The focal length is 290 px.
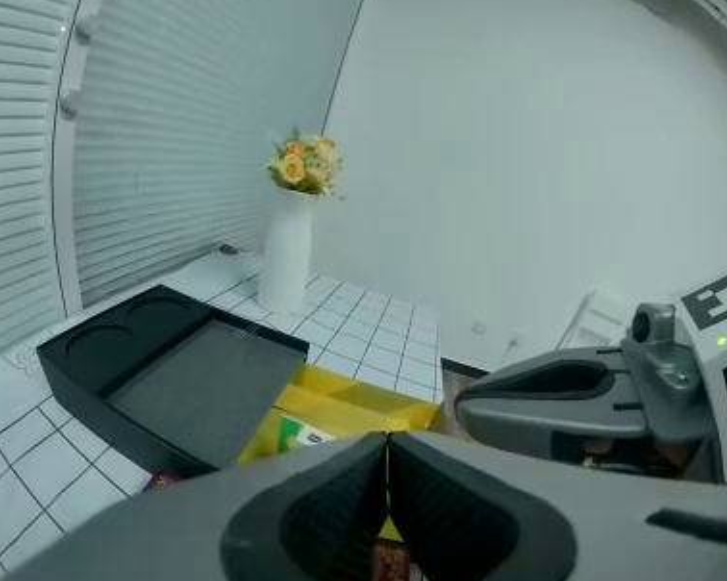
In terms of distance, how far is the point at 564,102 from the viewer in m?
1.13

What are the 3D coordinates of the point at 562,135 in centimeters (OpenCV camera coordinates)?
(100.7, -80.1, 119.7)

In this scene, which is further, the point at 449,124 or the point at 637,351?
the point at 449,124

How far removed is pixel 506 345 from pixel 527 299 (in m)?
0.34

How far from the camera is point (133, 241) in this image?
50.4 centimetres

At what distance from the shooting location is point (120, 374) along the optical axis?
0.789ft

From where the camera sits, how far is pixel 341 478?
7.4cm

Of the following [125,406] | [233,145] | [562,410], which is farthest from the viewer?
[233,145]

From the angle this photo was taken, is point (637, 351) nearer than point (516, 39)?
Yes

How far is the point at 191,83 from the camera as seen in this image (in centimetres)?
48.8

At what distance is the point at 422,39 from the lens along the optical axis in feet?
3.66

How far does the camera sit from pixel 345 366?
471mm

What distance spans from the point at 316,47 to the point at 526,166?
3.653 ft

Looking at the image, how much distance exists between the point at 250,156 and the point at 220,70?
0.29 metres

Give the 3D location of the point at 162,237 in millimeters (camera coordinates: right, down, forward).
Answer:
(-451, -118, 582)

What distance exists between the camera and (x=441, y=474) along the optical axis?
7.3 cm

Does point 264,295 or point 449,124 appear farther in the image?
point 449,124

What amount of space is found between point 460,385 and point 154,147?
6.164 ft

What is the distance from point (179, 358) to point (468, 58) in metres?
1.61

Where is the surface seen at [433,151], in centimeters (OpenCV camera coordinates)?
(34.0, -69.1, 132.8)

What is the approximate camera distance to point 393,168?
4.539 ft

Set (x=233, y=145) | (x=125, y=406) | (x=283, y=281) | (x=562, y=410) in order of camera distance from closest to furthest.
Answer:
(x=562, y=410), (x=125, y=406), (x=283, y=281), (x=233, y=145)

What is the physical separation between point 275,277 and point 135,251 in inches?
12.19
